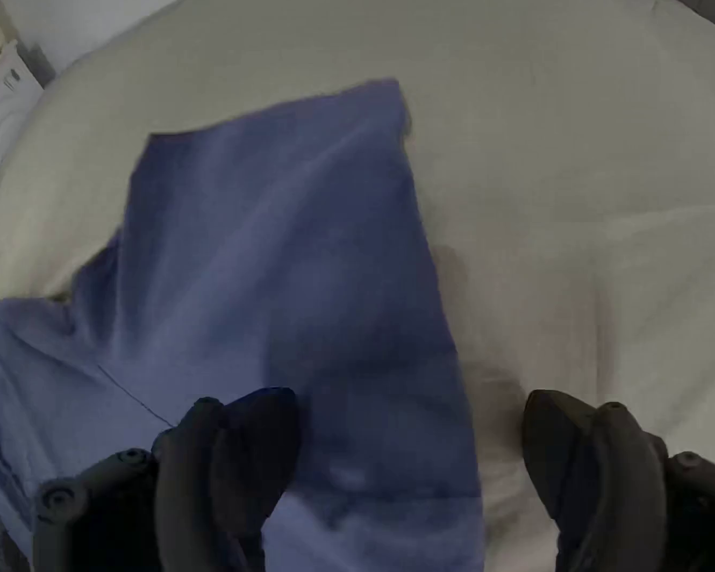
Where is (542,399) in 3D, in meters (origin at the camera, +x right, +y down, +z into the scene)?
(0.059, 0.040, 0.085)

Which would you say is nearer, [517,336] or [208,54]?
[517,336]

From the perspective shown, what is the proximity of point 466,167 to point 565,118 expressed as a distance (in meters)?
0.077

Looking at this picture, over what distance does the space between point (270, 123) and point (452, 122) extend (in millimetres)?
111

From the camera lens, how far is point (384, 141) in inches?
5.76

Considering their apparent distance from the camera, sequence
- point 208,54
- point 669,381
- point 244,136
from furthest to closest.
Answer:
point 208,54 → point 244,136 → point 669,381

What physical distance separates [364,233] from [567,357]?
10.1cm

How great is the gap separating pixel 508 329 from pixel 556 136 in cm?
11.0

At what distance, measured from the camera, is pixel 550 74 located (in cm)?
14.1

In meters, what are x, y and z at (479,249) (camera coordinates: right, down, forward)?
(0.049, -0.015, 0.117)

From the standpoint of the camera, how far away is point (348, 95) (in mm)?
163

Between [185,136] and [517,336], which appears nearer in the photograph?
[517,336]

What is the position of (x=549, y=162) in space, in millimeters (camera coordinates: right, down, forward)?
(93, -61, 122)

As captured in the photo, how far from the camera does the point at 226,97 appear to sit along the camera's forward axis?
19.6 cm

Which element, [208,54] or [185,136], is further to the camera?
[208,54]

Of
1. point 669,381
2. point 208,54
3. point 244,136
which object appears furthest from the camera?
point 208,54

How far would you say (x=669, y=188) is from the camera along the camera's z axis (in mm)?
99

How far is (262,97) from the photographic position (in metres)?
0.183

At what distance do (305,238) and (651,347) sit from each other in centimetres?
16.5

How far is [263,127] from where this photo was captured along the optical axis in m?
0.171

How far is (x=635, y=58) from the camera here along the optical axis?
0.133 m

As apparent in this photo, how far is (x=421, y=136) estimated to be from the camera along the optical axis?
0.466 feet

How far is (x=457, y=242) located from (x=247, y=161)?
129 mm
